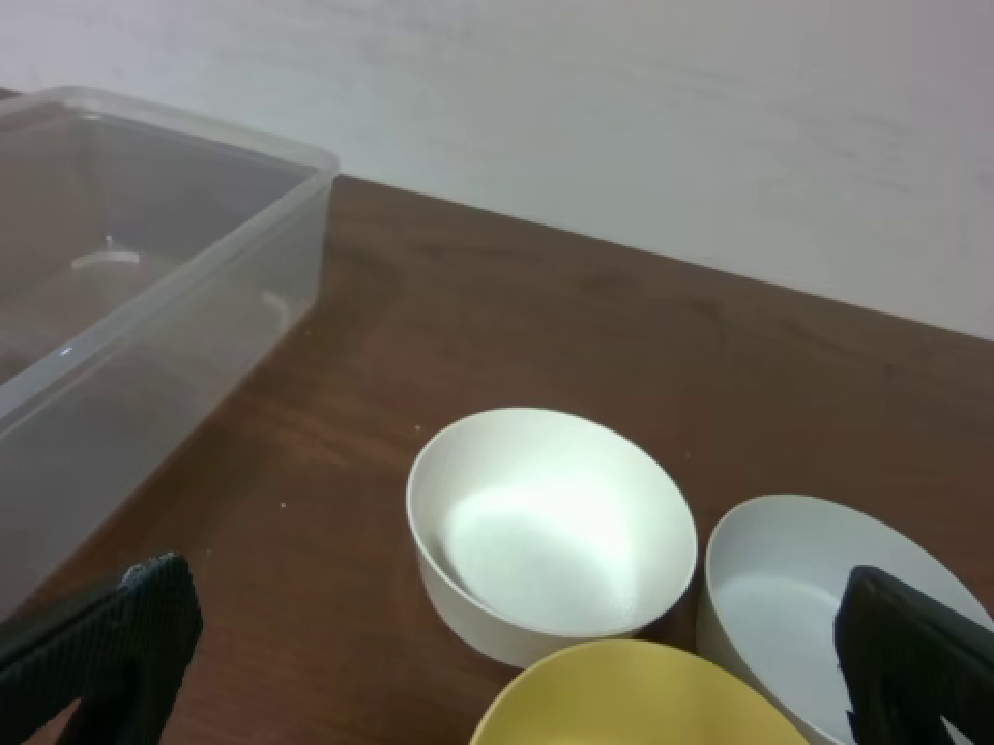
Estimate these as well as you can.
How much should the hand move in the plane at right angles to the fingers to point right at the yellow cup at (622, 692)? Answer in centimeters. Answer in a sentence.
Answer: Aligning the claw with the yellow cup at (622, 692) in the gripper frame takes 3.9 cm to the right and 12.8 cm down.
How far must the end effector move forward until its tips are level with the white bowl at (547, 510)? Answer in centimeters. Answer in a sentence.
Answer: To be level with the white bowl at (547, 510), the gripper must still advance 19.6 cm.
From the fingertips, how far forward (along the gripper axis) is the yellow cup at (622, 692)? Answer in centimeters. Answer in a sentence.
Answer: The remaining forward travel before the fingers are even with the yellow cup at (622, 692) is 9.4 cm.
What's the sideways correction so the jaws line up with the container at (88, 226)? Answer in centimeters. Answer in a sentence.
Answer: Measured left/right from the fingertips, the container at (88, 226) sits 27.1 cm to the left.
Estimate how far from the lens the container at (88, 226) is. Answer in centimeters. Answer in a sentence.
Answer: The scene depth at the container at (88, 226) is 42.7 cm.
